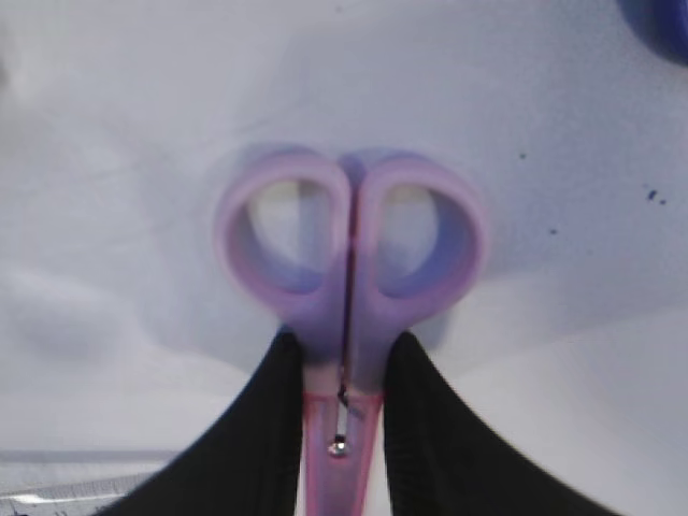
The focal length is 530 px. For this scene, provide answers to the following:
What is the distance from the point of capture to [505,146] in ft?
0.31

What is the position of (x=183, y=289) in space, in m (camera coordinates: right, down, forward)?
(-0.034, 0.011, 0.111)

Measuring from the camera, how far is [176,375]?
4.81 inches

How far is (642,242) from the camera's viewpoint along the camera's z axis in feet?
0.35

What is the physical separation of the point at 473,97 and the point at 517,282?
0.133 ft

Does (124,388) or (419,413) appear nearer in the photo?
(419,413)

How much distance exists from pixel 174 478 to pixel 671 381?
0.11 meters

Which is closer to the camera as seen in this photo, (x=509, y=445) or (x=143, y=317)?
(x=509, y=445)

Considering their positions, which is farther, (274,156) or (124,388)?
(124,388)

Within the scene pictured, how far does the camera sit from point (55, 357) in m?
0.12

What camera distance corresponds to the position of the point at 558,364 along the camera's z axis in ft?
0.40

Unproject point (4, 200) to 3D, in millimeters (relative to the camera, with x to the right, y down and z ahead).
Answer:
(-65, -7, 101)

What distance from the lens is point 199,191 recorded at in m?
0.10

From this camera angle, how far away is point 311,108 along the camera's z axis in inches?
3.64

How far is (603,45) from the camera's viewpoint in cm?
8.8

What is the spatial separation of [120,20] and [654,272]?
11.0 centimetres

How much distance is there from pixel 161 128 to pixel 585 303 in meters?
0.09

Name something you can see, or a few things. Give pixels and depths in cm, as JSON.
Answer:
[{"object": "purple scissors", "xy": [346, 278], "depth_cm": 10.5}]
